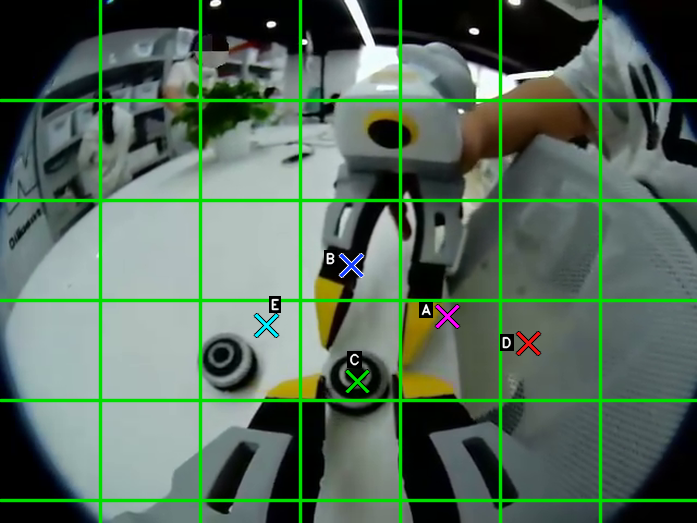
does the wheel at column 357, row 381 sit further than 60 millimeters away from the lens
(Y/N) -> Y
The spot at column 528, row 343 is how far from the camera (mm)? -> 147
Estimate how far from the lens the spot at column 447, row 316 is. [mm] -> 194
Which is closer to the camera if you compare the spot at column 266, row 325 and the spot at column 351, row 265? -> spot at column 351, row 265
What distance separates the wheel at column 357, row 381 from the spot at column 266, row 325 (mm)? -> 91
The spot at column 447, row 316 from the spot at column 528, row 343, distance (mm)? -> 81
